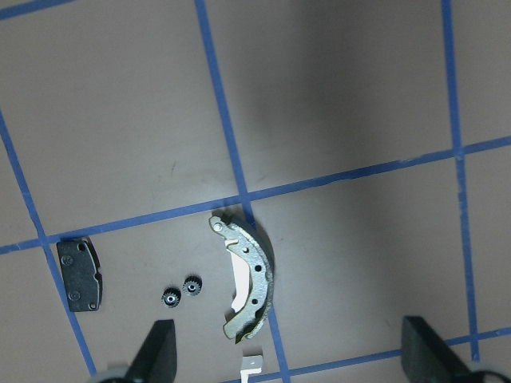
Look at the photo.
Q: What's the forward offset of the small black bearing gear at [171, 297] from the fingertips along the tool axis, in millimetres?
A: around 296 millimetres
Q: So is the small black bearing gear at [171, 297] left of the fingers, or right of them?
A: left
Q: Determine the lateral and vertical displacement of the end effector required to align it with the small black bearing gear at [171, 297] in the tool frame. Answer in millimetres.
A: left by 124 millimetres; down by 109 millimetres
